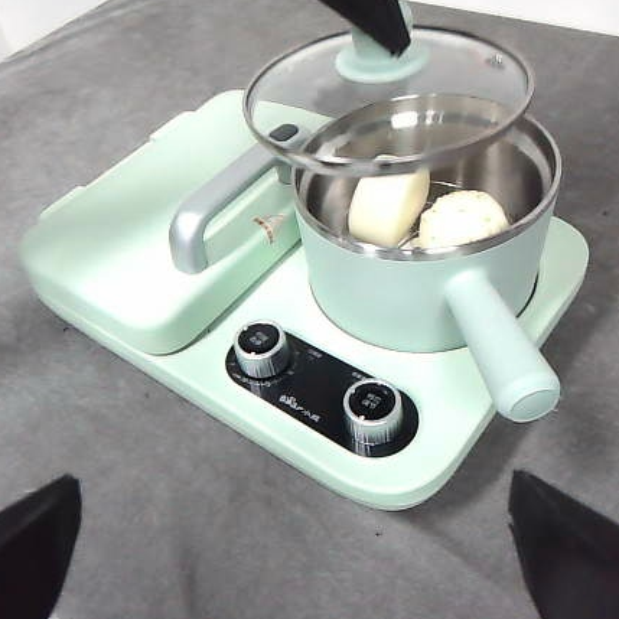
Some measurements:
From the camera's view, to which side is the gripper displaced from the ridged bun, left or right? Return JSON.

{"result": "left"}

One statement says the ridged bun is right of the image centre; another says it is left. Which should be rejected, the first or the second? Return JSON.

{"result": "the second"}

